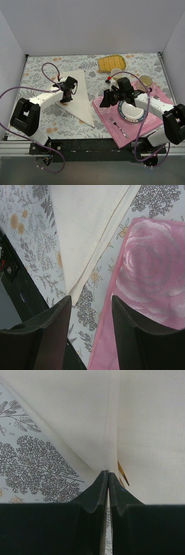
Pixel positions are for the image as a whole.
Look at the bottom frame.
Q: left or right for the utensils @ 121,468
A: right
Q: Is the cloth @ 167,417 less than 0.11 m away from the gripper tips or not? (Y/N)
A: Y
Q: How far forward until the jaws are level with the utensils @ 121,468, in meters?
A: approx. 0.025 m
